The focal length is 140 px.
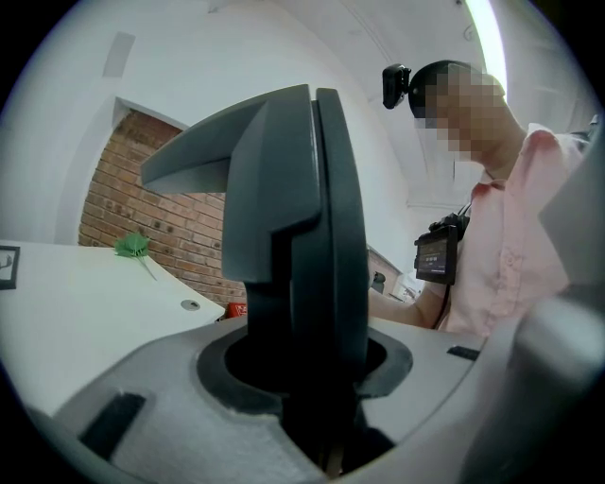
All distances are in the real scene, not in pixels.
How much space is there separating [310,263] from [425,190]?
362.0 centimetres

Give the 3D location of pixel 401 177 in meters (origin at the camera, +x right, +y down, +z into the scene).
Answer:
(1.836, -1.184, 2.230)

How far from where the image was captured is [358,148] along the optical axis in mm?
1386

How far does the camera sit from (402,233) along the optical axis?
257.4 cm

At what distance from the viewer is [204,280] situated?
0.77 metres

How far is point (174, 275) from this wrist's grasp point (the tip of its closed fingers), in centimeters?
94.8

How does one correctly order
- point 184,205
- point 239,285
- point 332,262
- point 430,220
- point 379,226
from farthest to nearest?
point 430,220 → point 379,226 → point 239,285 → point 184,205 → point 332,262

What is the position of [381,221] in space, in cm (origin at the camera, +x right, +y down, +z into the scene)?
(113.5, -27.2, 190.5)

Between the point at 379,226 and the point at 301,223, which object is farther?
the point at 379,226

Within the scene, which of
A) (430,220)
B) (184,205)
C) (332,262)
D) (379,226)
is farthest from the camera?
(430,220)

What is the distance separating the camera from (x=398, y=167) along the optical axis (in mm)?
2101

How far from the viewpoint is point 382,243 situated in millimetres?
2034

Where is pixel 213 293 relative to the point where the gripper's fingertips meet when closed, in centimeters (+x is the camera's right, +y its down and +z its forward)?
(-59.9, 29.7, 70.5)

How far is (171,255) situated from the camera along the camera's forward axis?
0.64 m

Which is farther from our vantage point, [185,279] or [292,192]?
[185,279]

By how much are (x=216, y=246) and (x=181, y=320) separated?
21.90 inches

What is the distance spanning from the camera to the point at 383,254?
83.41 inches

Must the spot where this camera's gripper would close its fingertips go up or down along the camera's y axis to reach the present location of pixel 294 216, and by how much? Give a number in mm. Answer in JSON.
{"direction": "up", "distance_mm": 64}

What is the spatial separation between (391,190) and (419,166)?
2.728 ft

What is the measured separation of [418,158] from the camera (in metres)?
1.82

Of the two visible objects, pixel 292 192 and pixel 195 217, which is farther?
pixel 195 217

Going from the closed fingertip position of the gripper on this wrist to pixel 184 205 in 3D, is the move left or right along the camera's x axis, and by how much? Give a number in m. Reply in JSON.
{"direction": "left", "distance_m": 0.665}

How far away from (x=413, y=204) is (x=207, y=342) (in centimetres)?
360.5

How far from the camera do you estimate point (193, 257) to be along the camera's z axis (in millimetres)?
715

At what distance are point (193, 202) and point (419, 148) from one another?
2.91 meters

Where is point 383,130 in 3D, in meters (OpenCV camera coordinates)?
(1.212, -1.659, 1.670)

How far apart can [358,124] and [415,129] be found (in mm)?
979
